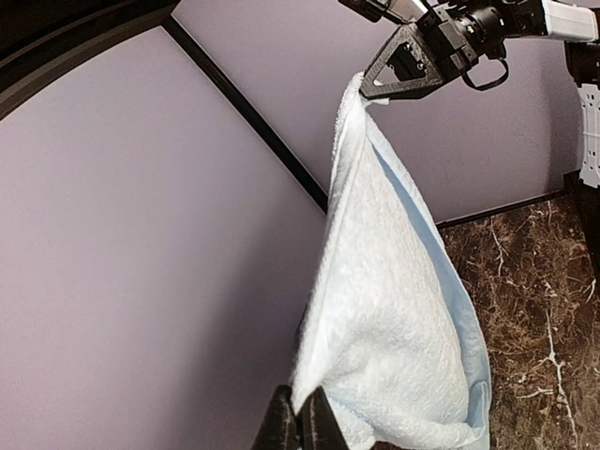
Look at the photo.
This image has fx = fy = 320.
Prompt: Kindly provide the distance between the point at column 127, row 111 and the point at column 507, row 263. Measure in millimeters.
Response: 943 mm

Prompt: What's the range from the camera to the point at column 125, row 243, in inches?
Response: 22.8 in

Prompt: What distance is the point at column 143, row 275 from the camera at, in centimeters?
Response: 59.2 cm

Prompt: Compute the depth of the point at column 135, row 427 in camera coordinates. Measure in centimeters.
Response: 48.5 cm

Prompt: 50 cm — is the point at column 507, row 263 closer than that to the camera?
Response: nope

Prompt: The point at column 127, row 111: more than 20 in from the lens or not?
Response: yep

